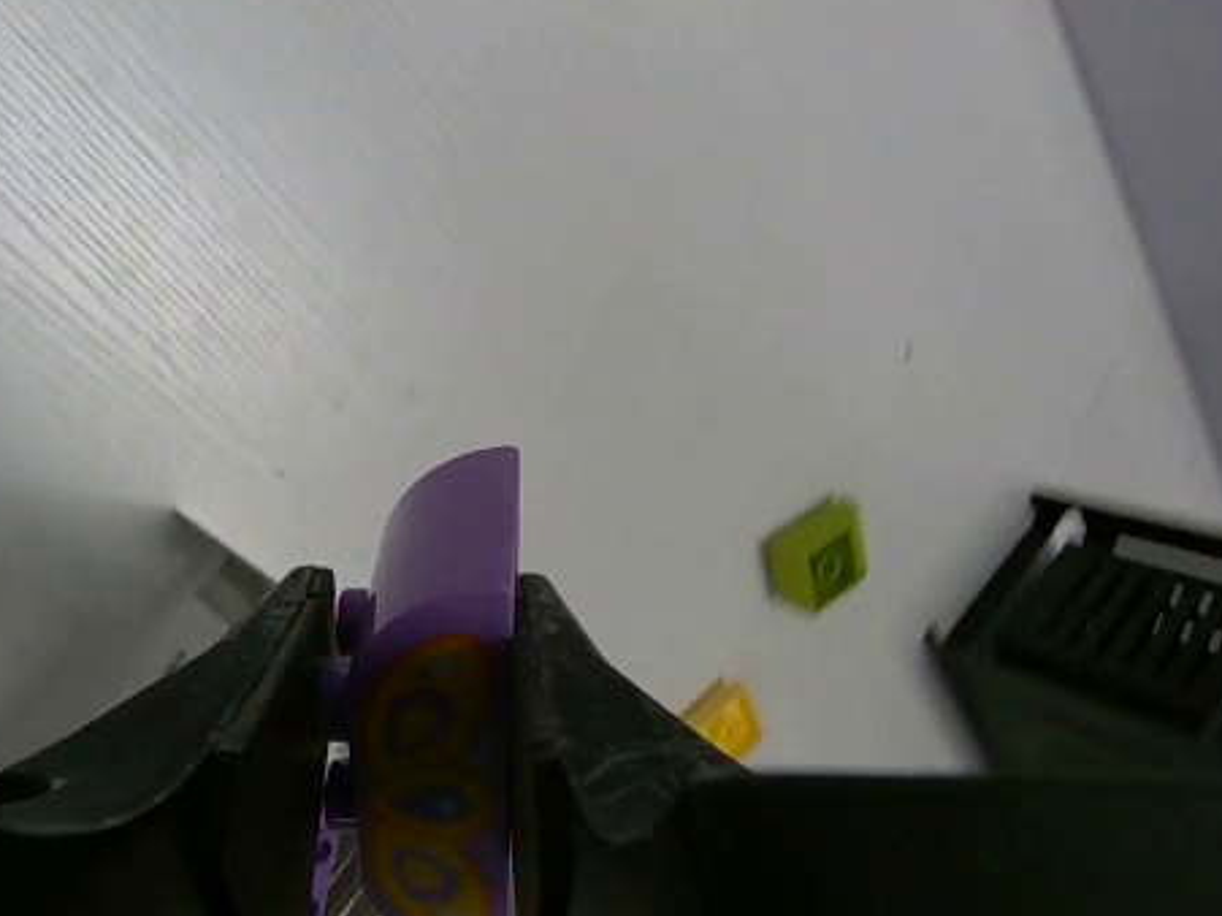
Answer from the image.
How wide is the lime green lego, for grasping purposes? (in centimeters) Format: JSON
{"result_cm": 4.7}

